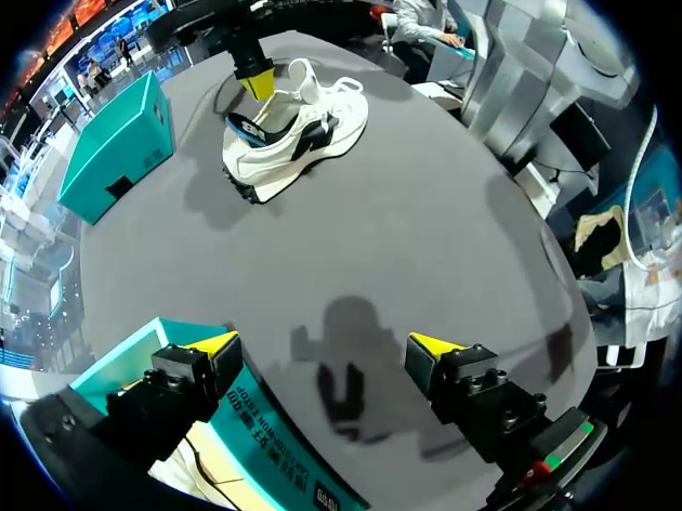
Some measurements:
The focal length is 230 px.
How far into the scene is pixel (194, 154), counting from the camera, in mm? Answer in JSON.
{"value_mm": 370}
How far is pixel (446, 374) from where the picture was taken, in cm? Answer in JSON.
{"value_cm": 6.7}
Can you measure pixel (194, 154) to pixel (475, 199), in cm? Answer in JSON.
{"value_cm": 55.8}
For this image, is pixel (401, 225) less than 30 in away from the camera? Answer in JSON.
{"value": true}
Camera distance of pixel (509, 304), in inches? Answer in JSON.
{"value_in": 11.7}
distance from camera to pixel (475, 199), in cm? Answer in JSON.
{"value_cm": 35.5}
